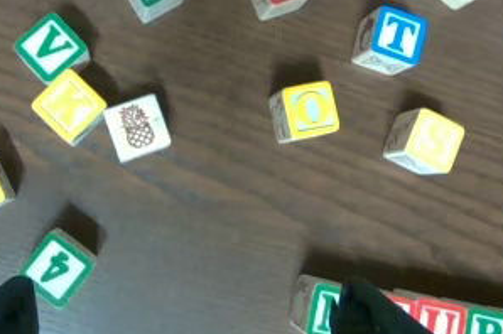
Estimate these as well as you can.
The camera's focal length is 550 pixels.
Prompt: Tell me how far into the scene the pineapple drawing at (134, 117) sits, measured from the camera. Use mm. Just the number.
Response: 302

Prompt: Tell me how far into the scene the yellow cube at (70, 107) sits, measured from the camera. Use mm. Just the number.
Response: 300

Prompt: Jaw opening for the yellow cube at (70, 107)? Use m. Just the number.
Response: 0.033

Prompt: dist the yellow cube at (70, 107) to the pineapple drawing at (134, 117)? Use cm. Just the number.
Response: 3.5

